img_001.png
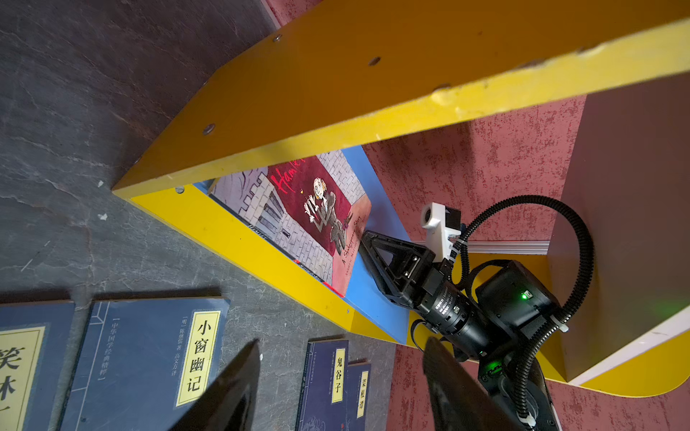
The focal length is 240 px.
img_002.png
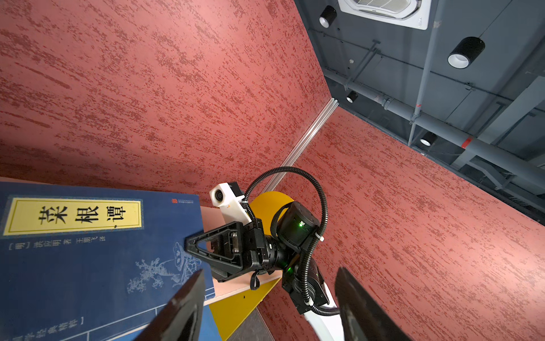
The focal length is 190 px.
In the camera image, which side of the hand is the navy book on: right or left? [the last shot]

left

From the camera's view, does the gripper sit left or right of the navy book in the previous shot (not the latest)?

right

